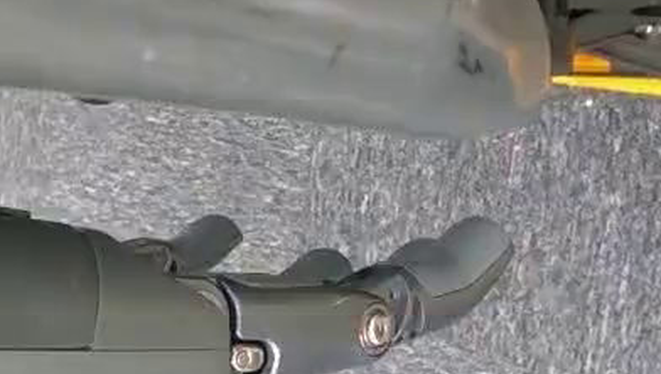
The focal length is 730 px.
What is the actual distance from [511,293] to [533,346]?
0.191ft

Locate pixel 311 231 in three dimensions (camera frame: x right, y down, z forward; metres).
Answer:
(-0.025, 0.055, 0.914)

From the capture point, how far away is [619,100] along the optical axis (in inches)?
28.40

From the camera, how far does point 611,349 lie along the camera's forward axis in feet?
2.446

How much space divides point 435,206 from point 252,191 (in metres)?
0.255

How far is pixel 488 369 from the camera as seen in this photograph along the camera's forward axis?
812 mm

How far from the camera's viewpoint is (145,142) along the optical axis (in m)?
1.040

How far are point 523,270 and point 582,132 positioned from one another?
0.518ft

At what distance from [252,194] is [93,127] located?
304 mm

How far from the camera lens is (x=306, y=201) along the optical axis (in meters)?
0.914

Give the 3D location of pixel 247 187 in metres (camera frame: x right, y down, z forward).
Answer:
(-0.110, 0.000, 0.956)

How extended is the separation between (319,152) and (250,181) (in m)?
0.112

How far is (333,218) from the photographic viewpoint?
89.6 cm

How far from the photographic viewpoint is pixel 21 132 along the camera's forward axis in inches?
46.04

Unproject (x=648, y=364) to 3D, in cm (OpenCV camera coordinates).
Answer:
(31.1, 17.4, 72.9)

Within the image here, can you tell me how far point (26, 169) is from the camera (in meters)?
1.170

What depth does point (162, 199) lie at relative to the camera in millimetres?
1031
